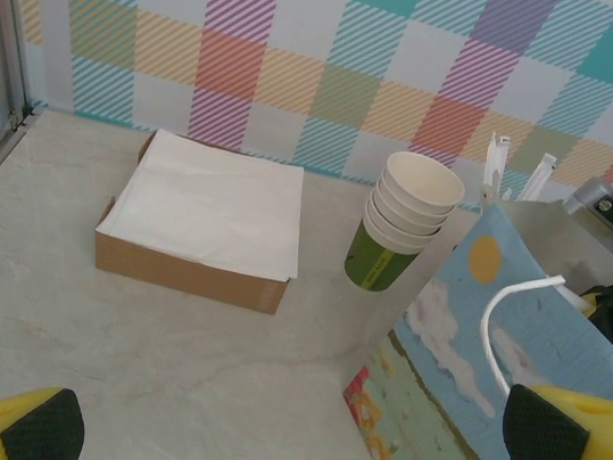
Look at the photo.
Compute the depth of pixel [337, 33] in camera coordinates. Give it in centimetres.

61.6 cm

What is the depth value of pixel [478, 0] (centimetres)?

59.4 cm

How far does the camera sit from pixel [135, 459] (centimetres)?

35.6 cm

